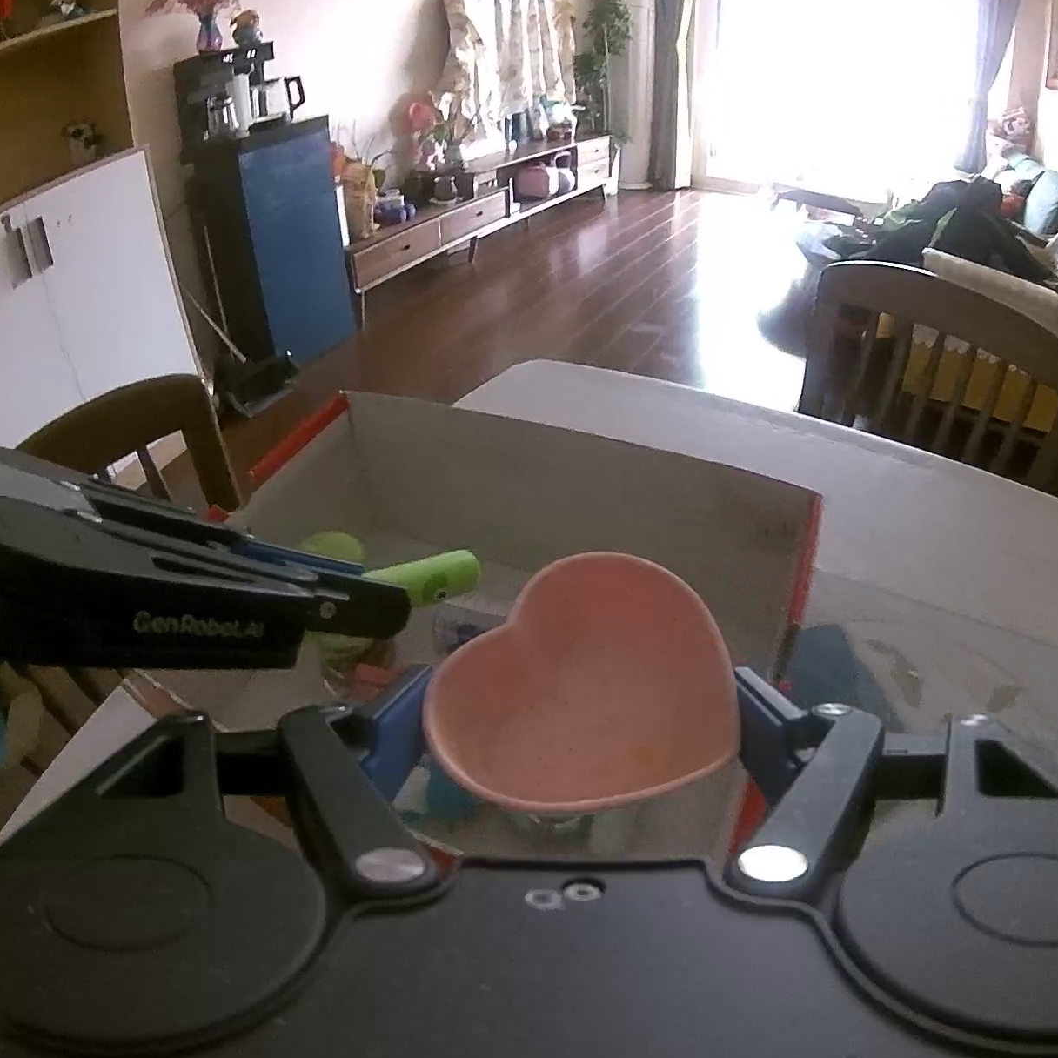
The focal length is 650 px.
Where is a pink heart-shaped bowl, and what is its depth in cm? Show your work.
Position in the image: (599, 697)
Edges: (427, 738), (722, 639)
Span in pixels = sqrt((722 - 427)^2 + (738 - 639)^2) = 311 px
Actual span ≈ 6.3 cm
Distance from the camera = focal length * actual span / span in pixels = 650 * 6.3 / 311 = 13.2 cm
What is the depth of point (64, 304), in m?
1.26
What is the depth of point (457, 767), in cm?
11.5
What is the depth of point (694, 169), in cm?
423.3
